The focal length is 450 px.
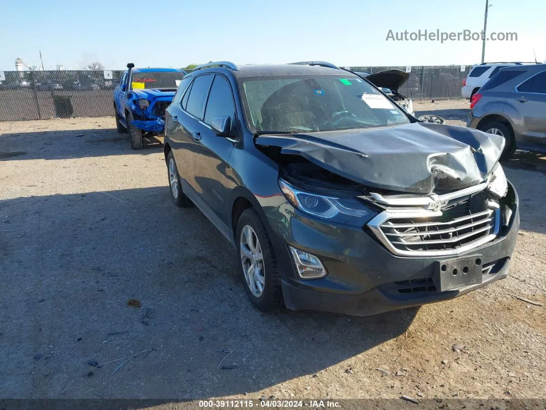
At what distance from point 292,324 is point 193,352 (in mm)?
766

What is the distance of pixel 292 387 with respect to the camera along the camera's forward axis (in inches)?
109

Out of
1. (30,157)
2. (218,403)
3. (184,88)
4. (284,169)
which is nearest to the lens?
(218,403)

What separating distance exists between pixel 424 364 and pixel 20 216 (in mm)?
5560

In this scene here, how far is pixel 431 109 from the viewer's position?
21171 mm

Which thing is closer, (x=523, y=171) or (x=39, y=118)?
(x=523, y=171)

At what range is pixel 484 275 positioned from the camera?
3076mm

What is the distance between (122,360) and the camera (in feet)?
10.0

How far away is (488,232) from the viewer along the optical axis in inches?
122

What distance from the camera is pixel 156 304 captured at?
149 inches

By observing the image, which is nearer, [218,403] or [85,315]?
[218,403]

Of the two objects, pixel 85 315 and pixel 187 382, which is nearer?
pixel 187 382

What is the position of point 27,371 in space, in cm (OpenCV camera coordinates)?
(-161, 109, 297)

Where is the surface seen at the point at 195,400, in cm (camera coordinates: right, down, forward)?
(-46, 116, 269)

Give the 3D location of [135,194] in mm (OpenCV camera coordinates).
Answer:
(-2184, -172, 7199)

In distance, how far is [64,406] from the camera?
2660mm

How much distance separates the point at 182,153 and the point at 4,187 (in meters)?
4.27

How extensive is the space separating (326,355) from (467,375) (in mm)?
886

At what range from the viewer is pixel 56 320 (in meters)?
3.59

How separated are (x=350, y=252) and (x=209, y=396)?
1210mm

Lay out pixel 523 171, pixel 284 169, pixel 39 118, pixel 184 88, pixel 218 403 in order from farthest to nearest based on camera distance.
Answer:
pixel 39 118, pixel 523 171, pixel 184 88, pixel 284 169, pixel 218 403

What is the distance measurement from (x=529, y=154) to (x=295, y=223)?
349 inches

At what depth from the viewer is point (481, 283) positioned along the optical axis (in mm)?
2986
